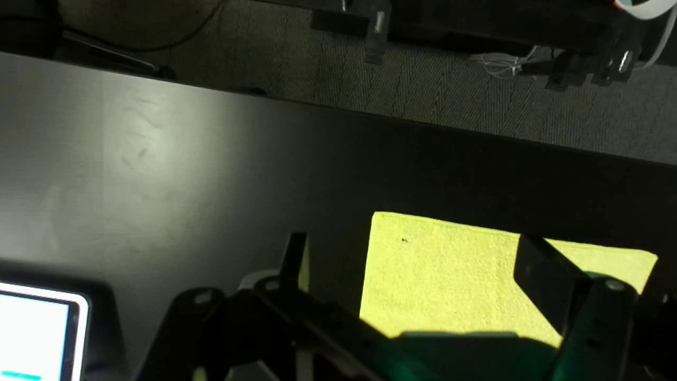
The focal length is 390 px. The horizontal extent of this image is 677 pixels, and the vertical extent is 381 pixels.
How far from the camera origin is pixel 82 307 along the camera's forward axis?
58.1 centimetres

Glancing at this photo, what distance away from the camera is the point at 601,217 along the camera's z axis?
0.493m

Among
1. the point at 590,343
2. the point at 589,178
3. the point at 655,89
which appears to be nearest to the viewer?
the point at 590,343

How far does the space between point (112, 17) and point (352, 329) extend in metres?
1.508

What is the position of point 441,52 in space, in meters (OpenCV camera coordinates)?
(0.306, -0.425, 1.175)

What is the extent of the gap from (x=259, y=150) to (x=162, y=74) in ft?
2.805

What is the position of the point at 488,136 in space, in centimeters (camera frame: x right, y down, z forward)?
(18.4, -6.9, 48.2)

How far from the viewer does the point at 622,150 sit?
3.820ft

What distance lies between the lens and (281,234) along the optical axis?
551mm

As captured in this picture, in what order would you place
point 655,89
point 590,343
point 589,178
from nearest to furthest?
point 590,343
point 589,178
point 655,89

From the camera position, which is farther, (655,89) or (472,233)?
(655,89)

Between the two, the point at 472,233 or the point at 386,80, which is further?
the point at 386,80

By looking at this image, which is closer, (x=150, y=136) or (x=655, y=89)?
(x=150, y=136)

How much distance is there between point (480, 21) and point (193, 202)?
430 mm

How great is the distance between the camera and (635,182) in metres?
0.476

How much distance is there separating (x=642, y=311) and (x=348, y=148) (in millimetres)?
411

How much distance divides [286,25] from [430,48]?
17.60 inches

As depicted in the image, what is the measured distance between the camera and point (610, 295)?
0.110 meters

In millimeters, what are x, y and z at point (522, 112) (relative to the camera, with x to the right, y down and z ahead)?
(558, -243, 1186)

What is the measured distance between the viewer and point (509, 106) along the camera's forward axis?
3.897ft

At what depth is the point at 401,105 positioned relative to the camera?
1229mm

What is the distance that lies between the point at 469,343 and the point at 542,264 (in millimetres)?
62

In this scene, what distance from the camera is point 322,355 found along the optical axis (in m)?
0.088
